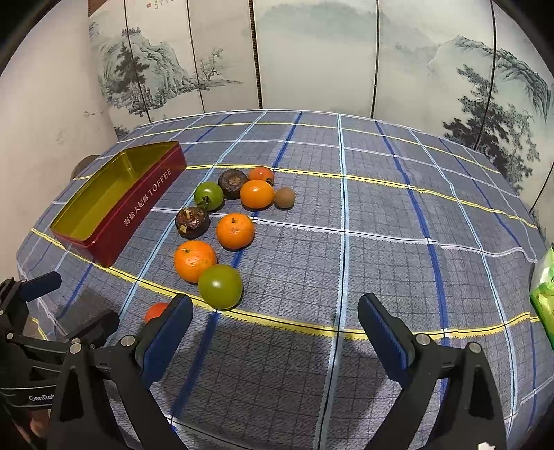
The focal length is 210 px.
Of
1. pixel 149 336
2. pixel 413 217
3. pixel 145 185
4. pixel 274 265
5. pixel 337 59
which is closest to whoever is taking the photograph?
pixel 149 336

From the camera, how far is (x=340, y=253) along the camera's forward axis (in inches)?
8.05

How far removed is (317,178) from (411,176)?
0.546 feet

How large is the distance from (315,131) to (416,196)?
259 millimetres

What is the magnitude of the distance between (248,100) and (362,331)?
103.7 cm

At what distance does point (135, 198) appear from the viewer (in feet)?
0.782

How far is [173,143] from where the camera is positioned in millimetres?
318

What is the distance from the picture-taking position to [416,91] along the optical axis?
0.560m

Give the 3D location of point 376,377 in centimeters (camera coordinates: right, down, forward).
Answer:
(7.8, 11.0, 12.4)

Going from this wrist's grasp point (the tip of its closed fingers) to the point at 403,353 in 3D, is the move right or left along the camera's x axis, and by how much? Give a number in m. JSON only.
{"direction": "right", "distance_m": 0.046}

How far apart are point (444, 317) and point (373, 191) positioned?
18.8 cm

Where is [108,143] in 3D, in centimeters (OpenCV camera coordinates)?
(-147.4, -81.3, 131.8)

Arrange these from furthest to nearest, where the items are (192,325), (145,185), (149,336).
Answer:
1. (145,185)
2. (192,325)
3. (149,336)

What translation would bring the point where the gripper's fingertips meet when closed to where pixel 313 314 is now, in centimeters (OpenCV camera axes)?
(3.0, 2.9, 3.7)

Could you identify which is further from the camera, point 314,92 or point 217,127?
point 314,92

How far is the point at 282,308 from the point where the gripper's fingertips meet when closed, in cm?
4.9

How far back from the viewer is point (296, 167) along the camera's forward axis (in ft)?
1.034

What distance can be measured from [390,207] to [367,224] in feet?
0.165

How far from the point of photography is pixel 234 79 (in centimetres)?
82.3

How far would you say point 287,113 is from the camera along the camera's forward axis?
0.519m

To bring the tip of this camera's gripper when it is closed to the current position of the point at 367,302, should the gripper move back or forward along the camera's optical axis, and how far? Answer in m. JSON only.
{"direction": "back", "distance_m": 0.033}

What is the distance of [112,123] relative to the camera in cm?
126.1

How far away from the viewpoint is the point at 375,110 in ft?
2.353

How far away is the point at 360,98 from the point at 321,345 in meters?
0.914

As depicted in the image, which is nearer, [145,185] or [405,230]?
[405,230]

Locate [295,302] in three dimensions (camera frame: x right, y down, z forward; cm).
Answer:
(1.7, 5.7, 17.4)

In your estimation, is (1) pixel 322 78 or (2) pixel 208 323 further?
(1) pixel 322 78
